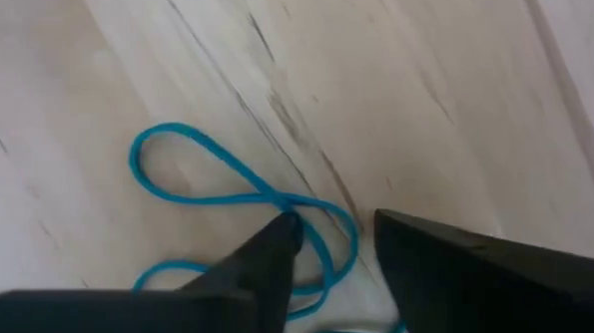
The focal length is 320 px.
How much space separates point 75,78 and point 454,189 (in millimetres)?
121

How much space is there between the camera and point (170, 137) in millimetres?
98

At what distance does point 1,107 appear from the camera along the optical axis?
9.5cm

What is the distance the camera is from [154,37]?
0.311ft

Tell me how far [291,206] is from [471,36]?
0.255 feet

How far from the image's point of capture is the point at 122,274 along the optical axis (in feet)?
0.332

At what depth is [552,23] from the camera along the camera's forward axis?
0.100m

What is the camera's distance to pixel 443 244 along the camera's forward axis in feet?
0.222

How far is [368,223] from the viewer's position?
10.3cm

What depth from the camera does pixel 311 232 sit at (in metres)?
0.103

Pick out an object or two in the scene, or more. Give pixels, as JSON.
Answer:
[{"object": "teal band", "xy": [284, 199]}]

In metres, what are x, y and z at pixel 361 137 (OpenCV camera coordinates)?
(0.020, -0.009, 0.101)

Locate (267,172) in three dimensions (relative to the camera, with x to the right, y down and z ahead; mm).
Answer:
(-9, 2, 100)

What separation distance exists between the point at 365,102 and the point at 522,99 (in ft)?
0.169

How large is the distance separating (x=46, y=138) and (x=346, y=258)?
0.098m
